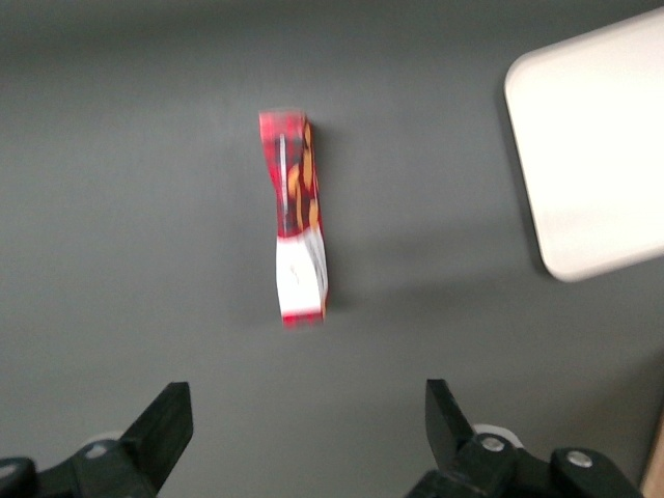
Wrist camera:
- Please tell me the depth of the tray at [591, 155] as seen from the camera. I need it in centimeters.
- 47 centimetres
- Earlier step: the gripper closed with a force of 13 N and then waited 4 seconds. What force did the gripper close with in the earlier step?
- 13 N
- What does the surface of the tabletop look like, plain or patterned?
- The tabletop is plain grey with no printed pattern.
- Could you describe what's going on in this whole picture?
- A narrow red and white packet lies on a grey surface, with part of a pale, round-cornered flat object at the upper right. Two black gripper fingers reach in from the bottom edge, and a bit of something brown shows in the lower right corner.
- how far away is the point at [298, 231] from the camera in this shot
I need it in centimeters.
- 40 centimetres
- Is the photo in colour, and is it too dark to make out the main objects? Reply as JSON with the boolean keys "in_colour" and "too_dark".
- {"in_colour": true, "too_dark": false}
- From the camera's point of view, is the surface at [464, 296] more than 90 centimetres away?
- no
